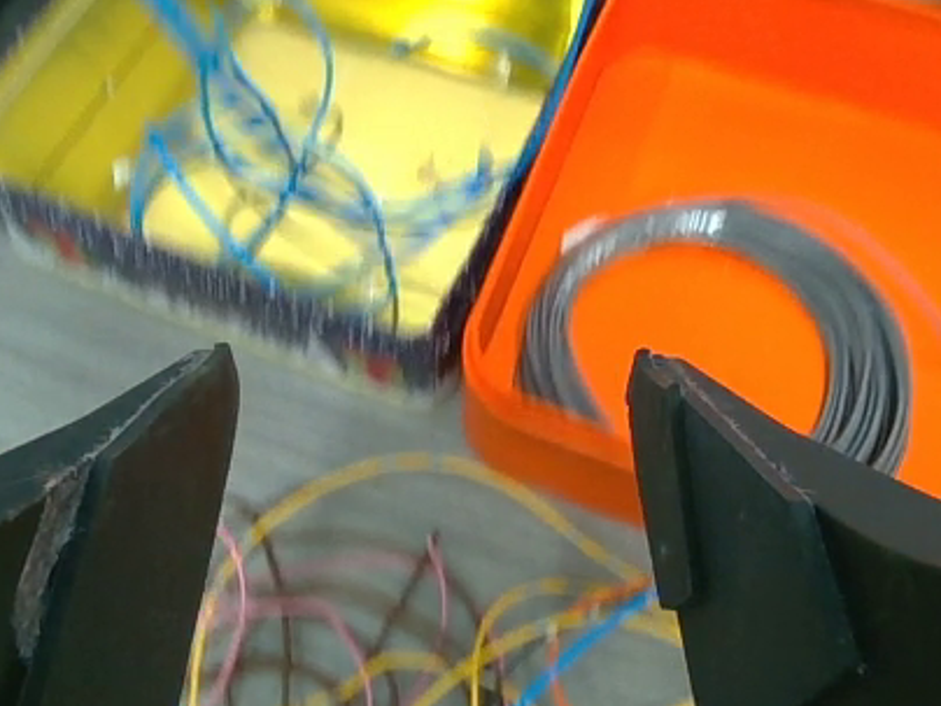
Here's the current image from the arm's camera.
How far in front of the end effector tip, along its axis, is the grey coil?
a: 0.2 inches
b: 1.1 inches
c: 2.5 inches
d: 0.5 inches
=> c
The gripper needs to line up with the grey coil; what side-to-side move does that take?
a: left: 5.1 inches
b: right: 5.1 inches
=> b
